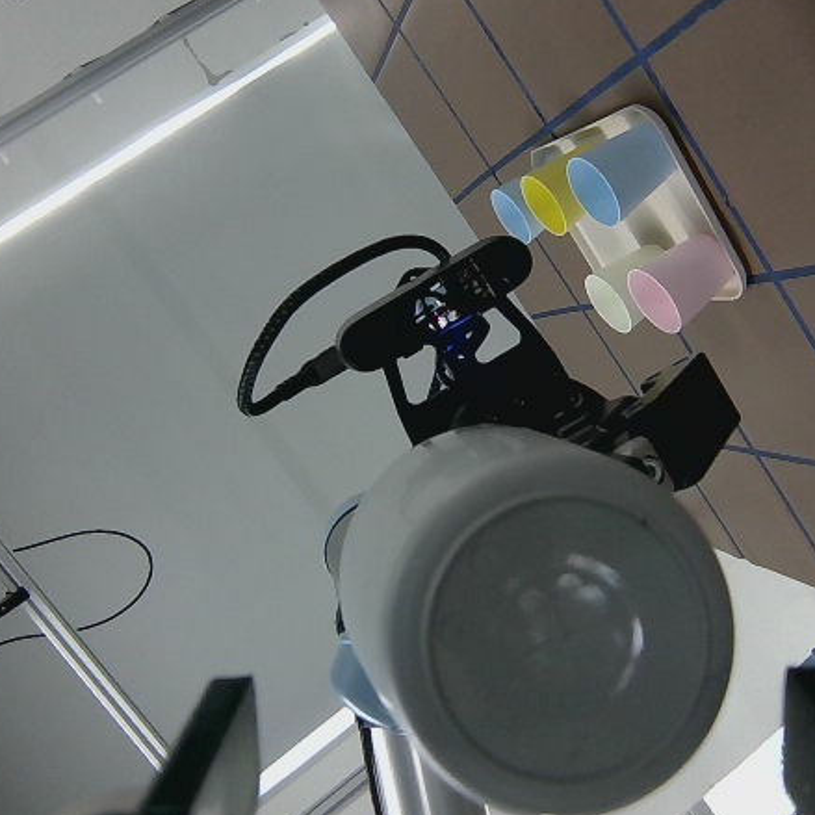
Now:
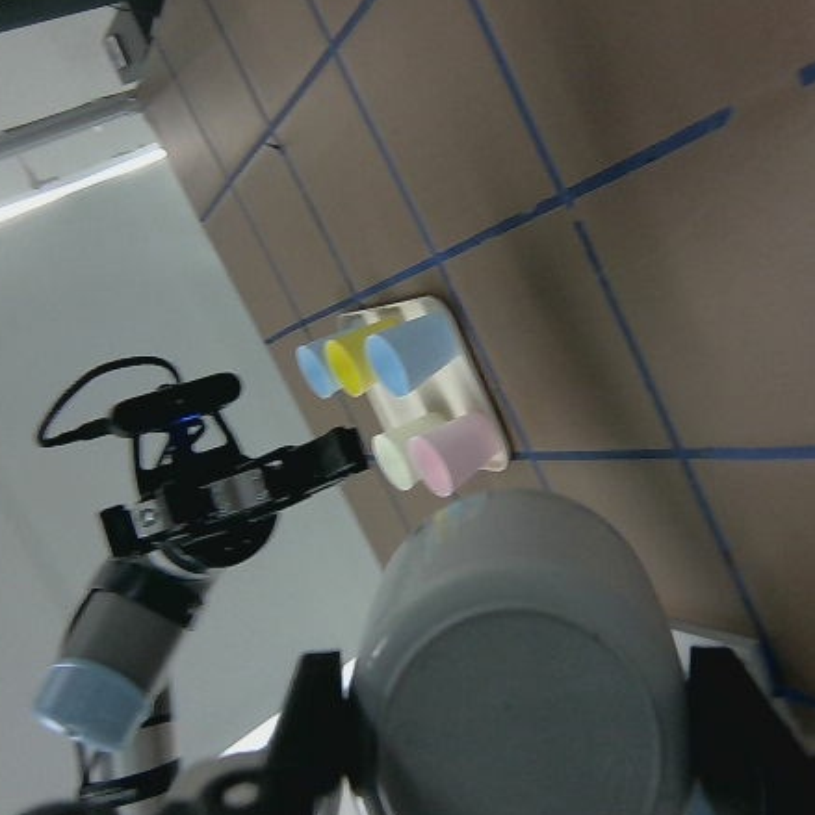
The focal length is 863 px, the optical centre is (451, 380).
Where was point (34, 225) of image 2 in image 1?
[218, 121]
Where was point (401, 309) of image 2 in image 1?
[602, 127]
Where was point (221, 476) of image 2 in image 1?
moved
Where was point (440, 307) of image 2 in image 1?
[648, 115]
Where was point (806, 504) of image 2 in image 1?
out of view
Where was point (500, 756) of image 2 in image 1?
out of view
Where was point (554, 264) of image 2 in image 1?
[795, 25]
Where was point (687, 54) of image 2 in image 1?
out of view
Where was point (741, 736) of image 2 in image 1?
on the gripper
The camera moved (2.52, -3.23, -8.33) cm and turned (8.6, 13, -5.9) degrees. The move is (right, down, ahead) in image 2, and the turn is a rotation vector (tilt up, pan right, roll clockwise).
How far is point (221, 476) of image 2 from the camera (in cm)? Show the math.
In image 1: it moved, so can't triangulate
Depth by eye ≈ 49.8 cm
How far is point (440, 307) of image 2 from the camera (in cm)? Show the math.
In image 1: (648, 115)
Lens distortion: small
With the camera's turn undone = (648, 115) rotated by (-8.6, -13, 5.9) degrees = (464, 267)
Parallax in y = 267 - 307 = -40 px
Pixels from centre = 267 - 380 = -113 px
Depth = (focal length × move down - pixels from centre × move ahead) / parallax = (863 × (-3.23) - (-113) × (-8.33)) / (-40) = (-2787.49 - 941.29) / (-40) = -3728.78 / (-40) = 93.2 cm
